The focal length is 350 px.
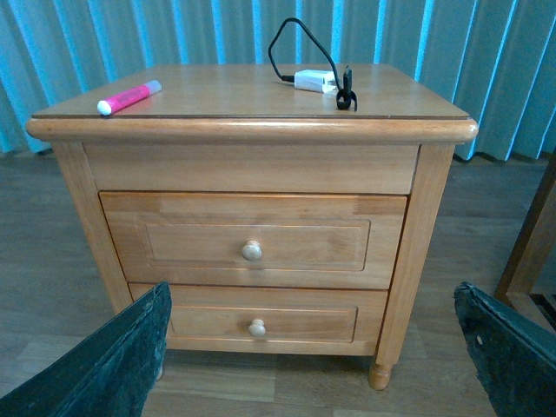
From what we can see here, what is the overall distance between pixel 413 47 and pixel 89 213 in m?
1.254

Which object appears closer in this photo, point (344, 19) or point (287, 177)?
point (287, 177)

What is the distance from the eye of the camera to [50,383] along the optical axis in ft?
0.205

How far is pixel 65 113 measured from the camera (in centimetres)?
39.2

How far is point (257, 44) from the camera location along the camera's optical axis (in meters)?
1.278

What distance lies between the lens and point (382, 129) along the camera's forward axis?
0.378m

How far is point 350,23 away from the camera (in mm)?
1234

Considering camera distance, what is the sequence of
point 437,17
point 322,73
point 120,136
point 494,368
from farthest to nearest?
point 437,17 > point 322,73 > point 120,136 > point 494,368

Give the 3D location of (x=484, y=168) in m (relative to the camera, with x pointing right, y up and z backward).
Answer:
(0.702, 0.153, -1.169)

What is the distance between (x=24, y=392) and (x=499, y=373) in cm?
10.1

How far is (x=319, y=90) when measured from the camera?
487mm

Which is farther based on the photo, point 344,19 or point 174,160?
point 344,19

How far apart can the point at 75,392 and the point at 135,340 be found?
0.018 meters

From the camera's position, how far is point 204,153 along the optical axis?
15.80 inches

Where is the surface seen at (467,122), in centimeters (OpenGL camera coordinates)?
(20.7, 9.8, -37.4)

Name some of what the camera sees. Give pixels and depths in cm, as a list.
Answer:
- drawer (174, 247): 49.4 cm

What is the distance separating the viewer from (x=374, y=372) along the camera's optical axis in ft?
1.942

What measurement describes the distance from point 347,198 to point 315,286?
161mm
